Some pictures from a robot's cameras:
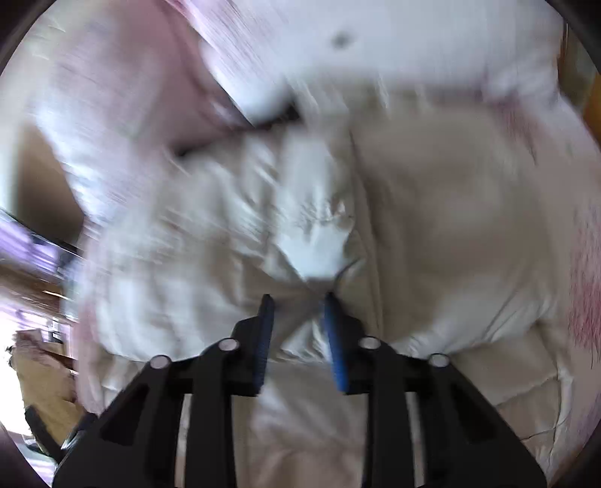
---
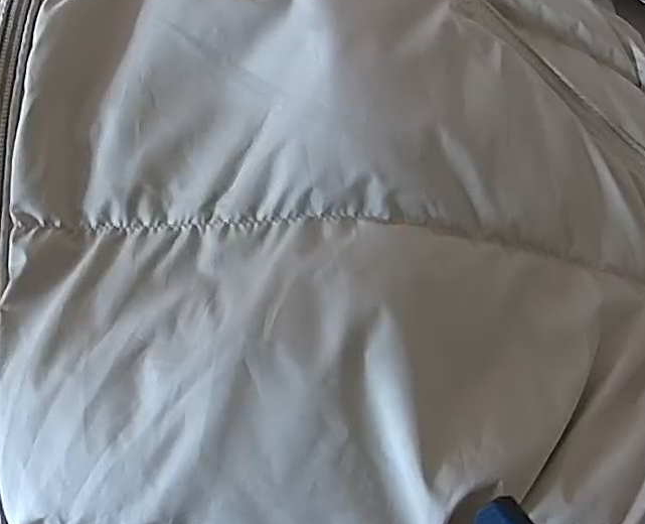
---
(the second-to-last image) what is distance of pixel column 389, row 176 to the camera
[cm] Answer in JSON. {"estimate_cm": 15.6}
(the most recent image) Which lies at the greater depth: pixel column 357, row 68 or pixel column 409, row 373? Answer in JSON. {"estimate": "pixel column 357, row 68"}
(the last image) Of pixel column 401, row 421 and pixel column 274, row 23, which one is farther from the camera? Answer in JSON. {"estimate": "pixel column 274, row 23"}
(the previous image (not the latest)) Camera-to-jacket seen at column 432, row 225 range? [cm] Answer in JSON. {"estimate_cm": 13.2}
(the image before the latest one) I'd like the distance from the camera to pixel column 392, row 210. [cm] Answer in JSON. {"estimate_cm": 14.7}
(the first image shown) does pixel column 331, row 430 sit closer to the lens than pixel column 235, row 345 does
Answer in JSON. {"estimate": false}
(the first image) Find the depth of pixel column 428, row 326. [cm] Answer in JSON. {"estimate_cm": 11.8}
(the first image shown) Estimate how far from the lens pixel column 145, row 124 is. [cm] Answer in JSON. {"estimate_cm": 25.4}
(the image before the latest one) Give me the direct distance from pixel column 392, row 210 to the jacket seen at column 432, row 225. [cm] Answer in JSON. {"estimate_cm": 3.0}
